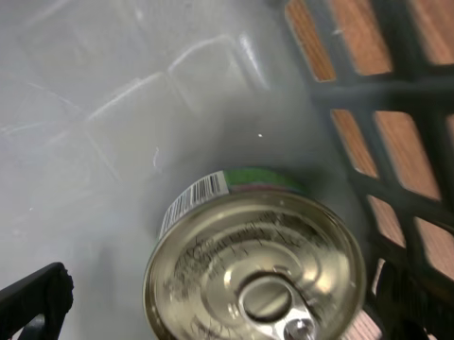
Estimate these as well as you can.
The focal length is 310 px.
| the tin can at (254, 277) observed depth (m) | 0.100 |
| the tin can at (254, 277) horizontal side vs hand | right |
